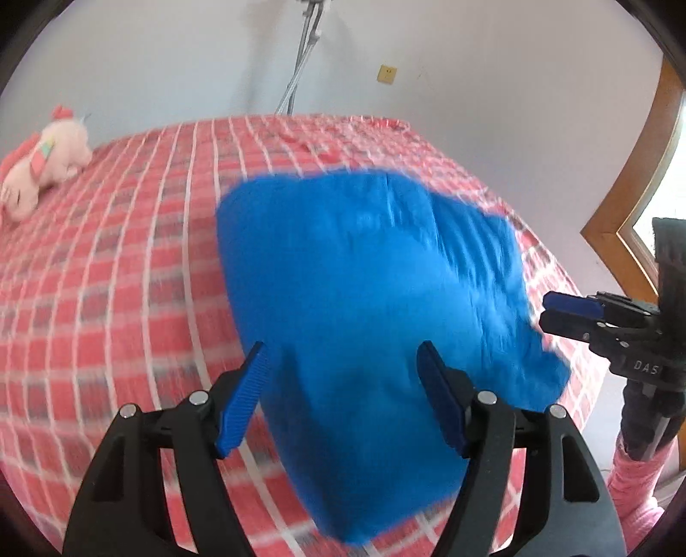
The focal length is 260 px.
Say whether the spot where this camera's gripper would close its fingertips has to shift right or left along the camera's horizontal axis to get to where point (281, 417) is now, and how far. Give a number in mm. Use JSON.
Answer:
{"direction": "left", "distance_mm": 36}

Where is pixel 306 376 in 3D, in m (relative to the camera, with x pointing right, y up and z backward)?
(-0.021, -0.052, -0.138)

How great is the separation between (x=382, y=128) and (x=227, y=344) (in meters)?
0.787

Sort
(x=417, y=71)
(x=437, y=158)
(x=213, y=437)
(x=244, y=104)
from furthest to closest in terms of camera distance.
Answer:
1. (x=417, y=71)
2. (x=244, y=104)
3. (x=437, y=158)
4. (x=213, y=437)

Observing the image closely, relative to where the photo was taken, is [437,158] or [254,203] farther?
[437,158]

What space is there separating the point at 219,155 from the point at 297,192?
0.316 m

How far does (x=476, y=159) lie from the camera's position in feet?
4.119

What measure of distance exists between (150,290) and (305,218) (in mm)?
177

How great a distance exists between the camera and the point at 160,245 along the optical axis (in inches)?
9.96

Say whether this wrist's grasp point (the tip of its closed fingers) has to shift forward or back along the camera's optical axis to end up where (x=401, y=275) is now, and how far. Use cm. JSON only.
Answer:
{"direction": "forward", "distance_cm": 4.4}

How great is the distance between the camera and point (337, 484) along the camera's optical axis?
0.106m

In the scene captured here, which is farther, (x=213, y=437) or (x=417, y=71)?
(x=417, y=71)

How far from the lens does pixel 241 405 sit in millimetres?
79

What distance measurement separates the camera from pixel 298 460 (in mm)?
120

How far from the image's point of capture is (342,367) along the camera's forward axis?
5.45 inches

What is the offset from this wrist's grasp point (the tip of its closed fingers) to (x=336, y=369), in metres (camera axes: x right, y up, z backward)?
(-0.004, -0.013, -0.008)

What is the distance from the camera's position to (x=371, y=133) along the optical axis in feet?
2.163

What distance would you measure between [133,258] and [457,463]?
353 millimetres

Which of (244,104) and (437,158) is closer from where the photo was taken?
(437,158)

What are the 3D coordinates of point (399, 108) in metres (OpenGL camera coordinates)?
(0.283, 0.905, -1.141)

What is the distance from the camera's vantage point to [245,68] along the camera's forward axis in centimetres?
73.6

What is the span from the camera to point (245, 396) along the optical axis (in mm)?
83

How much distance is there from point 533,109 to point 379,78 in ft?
2.570

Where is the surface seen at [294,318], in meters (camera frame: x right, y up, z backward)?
(-0.031, -0.023, -0.158)

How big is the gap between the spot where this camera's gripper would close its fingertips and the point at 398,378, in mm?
35

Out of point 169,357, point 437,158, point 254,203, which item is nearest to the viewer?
point 169,357

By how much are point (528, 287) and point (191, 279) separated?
47.9 centimetres
